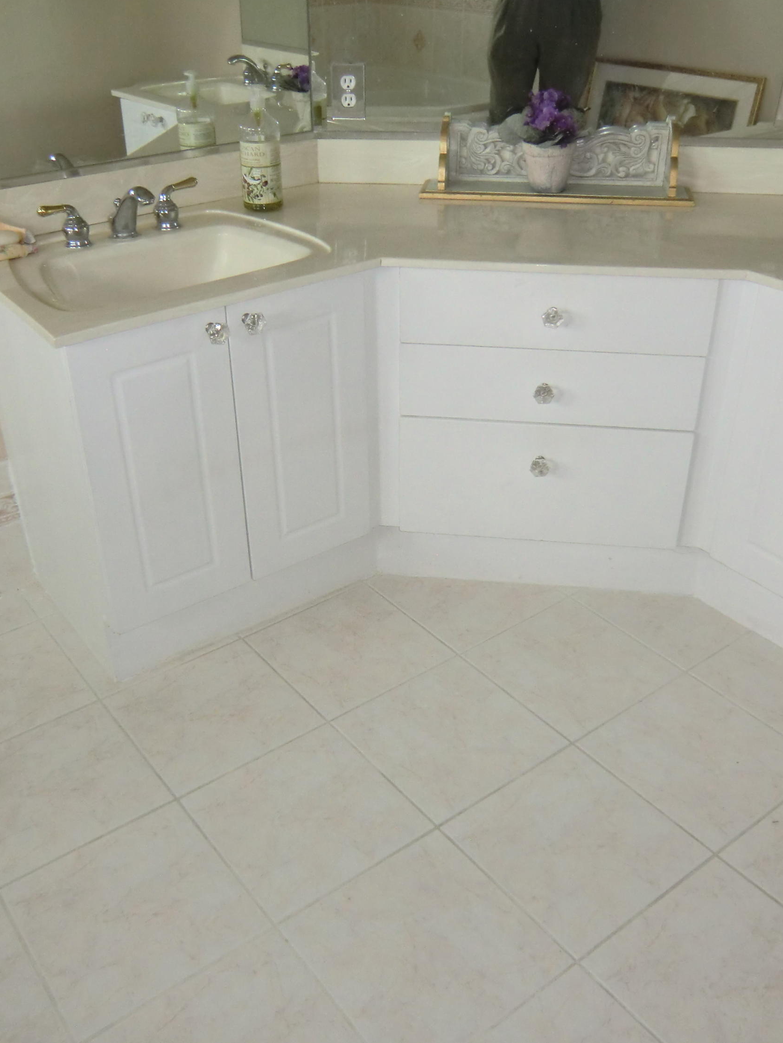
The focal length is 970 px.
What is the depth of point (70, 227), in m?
1.94
